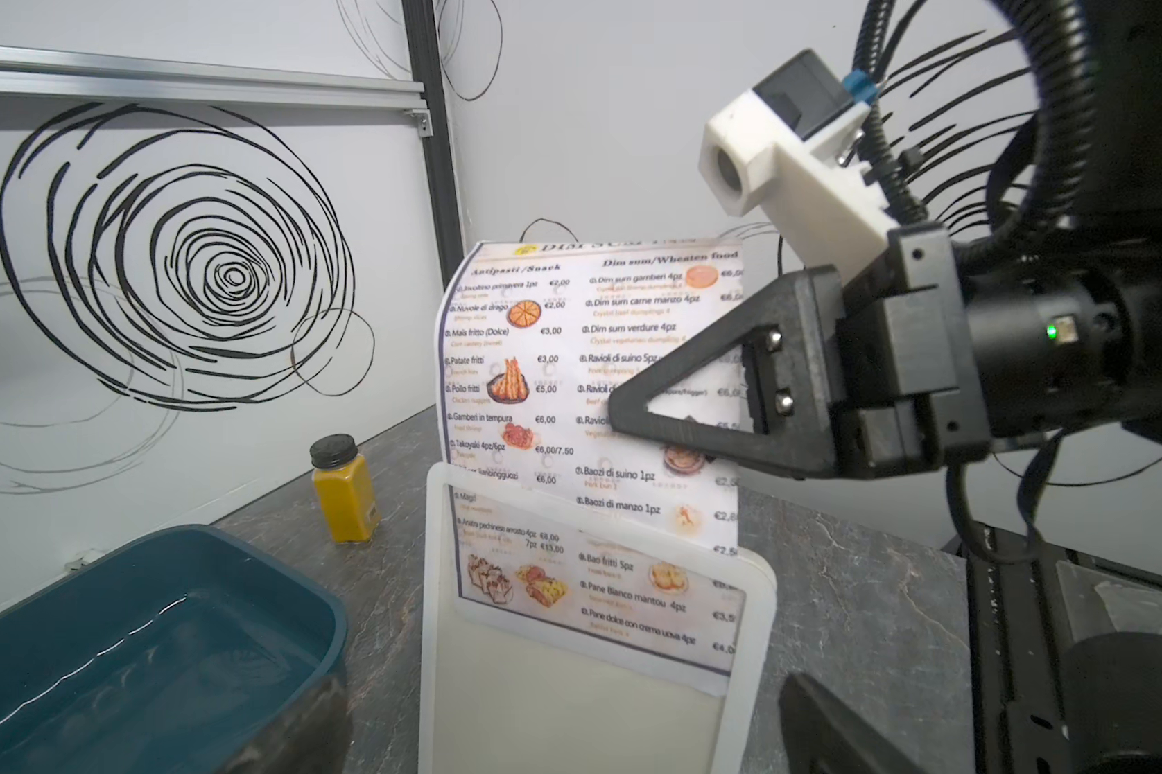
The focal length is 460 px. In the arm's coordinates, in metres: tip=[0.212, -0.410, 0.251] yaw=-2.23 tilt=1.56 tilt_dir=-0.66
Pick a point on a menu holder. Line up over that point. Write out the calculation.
Menu holder: pixel (562, 740)
Where the gripper would land: below the image
Error right in the image ≈ -0.001 m
Error up in the image ≈ 0.067 m
Image right, in the arm's axes = (cos(yaw), sin(yaw)) = (cos(-2.23), sin(-2.23)) = (-0.612, -0.790)
Image up, in the arm's axes = (-sin(yaw), cos(yaw)) = (0.790, -0.612)
Move = error right × image right + error up × image up = -0.001 × (-0.612, -0.790) + 0.067 × (0.790, -0.612) = (0.054, -0.040) m
New position = tip + move = (0.212, -0.410) + (0.054, -0.040) = (0.266, -0.450) m
Length of the move = √(0.054² + (-0.040)²) = 0.067 m
Lined up before moving (within 0.02 m)? 0.067 ≥ 0.02, so no
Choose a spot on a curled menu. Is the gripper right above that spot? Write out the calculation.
Curled menu: pixel (558, 319)
Where the gripper would land: below the image
Error right in the image ≈ -0.001 m
Error up in the image ≈ 0.140 m
Image right, in the arm's axes = (cos(yaw), sin(yaw)) = (cos(-2.23), sin(-2.23)) = (-0.612, -0.790)
Image up, in the arm's axes = (-sin(yaw), cos(yaw)) = (0.790, -0.612)
Move = error right × image right + error up × image up = -0.001 × (-0.612, -0.790) + 0.140 × (0.790, -0.612) = (0.111, -0.085) m
New position = tip + move = (0.212, -0.410) + (0.111, -0.085) = (0.323, -0.495) m
Length of the move = √(0.111² + (-0.085)²) = 0.140 m
Lined up (within 0.02 m)? 0.140 ≥ 0.02, so no
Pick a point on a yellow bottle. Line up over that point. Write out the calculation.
Yellow bottle: pixel (340, 475)
Where the gripper would land: below the image
Error right in the image ≈ -0.222 m
Error up in the image ≈ 0.327 m
Image right, in the arm's axes = (cos(yaw), sin(yaw)) = (cos(-2.23), sin(-2.23)) = (-0.612, -0.790)
Image up, in the arm's axes = (-sin(yaw), cos(yaw)) = (0.790, -0.612)
Move = error right × image right + error up × image up = -0.222 × (-0.612, -0.790) + 0.327 × (0.790, -0.612) = (0.394, -0.025) m
New position = tip + move = (0.212, -0.410) + (0.394, -0.025) = (0.606, -0.435) m
Length of the move = √(0.394² + (-0.025)²) = 0.395 m
Lined up before moving (within 0.02 m)? 0.395 ≥ 0.02, so no
